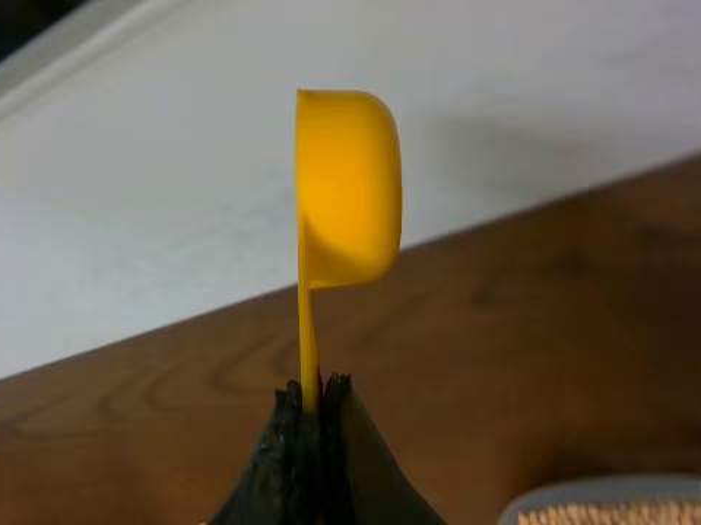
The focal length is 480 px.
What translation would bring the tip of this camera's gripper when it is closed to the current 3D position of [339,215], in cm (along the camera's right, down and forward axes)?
(0.7, -4.5, 1.0)

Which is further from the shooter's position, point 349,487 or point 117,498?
point 117,498

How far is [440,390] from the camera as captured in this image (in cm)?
47.2

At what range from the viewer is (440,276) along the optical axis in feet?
1.778

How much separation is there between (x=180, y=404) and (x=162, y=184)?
0.290m

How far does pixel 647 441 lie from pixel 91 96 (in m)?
0.531

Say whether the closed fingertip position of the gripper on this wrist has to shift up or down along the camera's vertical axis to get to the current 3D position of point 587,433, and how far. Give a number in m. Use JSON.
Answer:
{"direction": "down", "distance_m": 0.106}

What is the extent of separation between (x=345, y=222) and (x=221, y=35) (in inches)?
12.65

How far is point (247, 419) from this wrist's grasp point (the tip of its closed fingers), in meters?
0.480

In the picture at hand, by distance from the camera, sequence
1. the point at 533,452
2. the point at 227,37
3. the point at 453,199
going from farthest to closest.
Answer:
the point at 453,199 → the point at 533,452 → the point at 227,37

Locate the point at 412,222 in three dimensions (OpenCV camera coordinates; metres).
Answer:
(0.069, -0.046, 0.546)

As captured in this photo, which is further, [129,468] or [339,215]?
[129,468]

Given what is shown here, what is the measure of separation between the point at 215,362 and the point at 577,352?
16.21 inches

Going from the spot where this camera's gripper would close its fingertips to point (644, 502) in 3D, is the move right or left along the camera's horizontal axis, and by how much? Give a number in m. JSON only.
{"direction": "right", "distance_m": 0.198}

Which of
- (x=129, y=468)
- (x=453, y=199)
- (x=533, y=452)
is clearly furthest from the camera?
(x=129, y=468)

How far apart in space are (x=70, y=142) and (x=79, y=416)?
1.403ft

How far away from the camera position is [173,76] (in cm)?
38.0

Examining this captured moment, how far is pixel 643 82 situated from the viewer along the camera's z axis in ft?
1.426

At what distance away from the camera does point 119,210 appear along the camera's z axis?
485 millimetres

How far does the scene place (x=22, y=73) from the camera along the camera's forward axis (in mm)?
368

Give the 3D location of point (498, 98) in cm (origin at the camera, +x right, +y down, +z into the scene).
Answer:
(13.0, -14.5, 43.1)

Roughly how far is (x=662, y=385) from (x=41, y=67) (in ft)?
1.861

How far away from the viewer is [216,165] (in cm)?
45.5

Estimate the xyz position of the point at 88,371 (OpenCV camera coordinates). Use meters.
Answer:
(-0.403, 0.168, 0.691)

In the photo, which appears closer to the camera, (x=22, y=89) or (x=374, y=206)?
(x=374, y=206)

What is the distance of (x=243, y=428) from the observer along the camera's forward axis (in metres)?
0.534

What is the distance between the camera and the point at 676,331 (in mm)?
423
